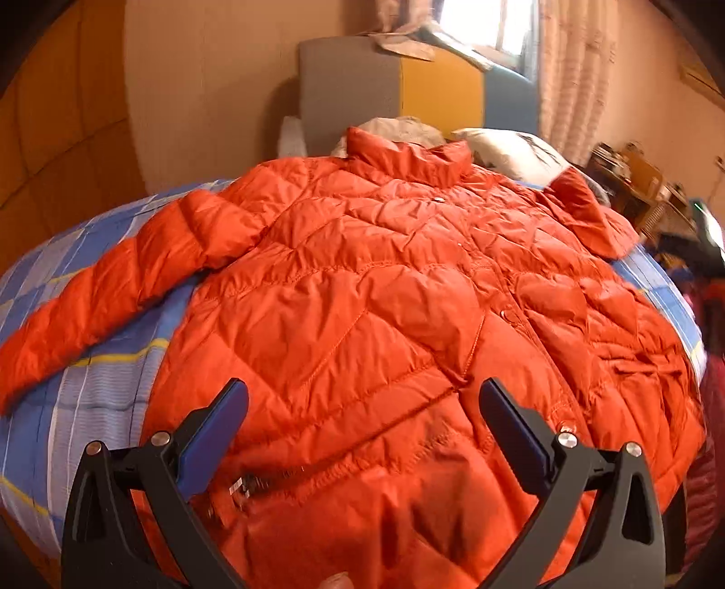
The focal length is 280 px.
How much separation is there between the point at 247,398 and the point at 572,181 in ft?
1.65

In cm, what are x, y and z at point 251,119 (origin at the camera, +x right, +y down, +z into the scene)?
(-50.4, -83.9, 99.9)

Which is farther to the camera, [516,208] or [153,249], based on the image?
[516,208]

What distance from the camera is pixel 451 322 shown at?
6.57 inches

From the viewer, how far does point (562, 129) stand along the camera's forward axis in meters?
1.01

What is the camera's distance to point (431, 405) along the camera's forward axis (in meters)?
0.13

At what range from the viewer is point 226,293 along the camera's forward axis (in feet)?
0.61

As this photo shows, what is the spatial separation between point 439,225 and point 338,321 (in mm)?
153

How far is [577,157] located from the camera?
3.684ft

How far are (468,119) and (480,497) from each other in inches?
47.76

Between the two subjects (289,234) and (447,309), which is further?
(289,234)

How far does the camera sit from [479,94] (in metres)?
0.83

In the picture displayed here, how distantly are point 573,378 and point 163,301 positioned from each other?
0.32m

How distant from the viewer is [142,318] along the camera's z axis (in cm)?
19.1

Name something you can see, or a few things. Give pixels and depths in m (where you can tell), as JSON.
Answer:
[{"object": "white pillow", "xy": [512, 154], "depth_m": 0.680}, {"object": "orange jacket", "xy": [385, 281], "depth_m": 0.185}, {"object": "bed", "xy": [91, 390]}]

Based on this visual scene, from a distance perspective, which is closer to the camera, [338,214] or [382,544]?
[382,544]

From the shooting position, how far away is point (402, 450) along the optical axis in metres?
0.12

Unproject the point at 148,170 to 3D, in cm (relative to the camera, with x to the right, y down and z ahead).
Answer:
(-112.0, -70.0, 101.8)
